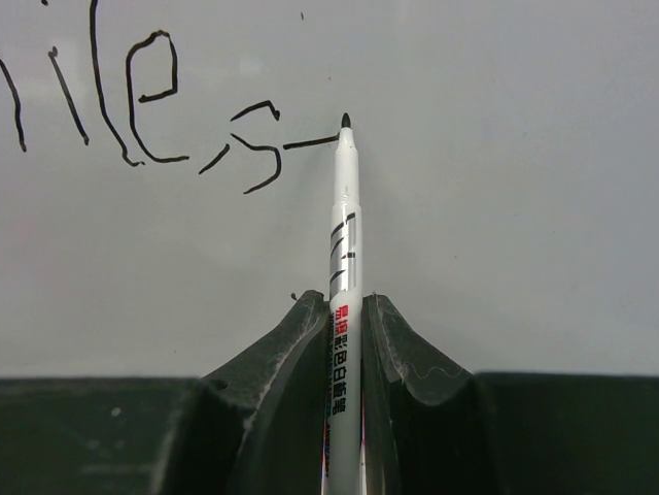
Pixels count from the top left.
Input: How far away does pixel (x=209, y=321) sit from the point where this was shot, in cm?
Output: 21.9 cm.
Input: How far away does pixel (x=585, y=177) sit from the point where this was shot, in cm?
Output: 17.6 cm.
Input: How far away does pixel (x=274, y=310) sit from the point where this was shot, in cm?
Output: 21.6 cm.
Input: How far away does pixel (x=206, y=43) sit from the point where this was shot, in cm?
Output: 14.9 cm.
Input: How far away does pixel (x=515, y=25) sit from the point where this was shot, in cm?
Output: 14.5 cm.
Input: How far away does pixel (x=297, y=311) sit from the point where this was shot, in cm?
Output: 12.0 cm.
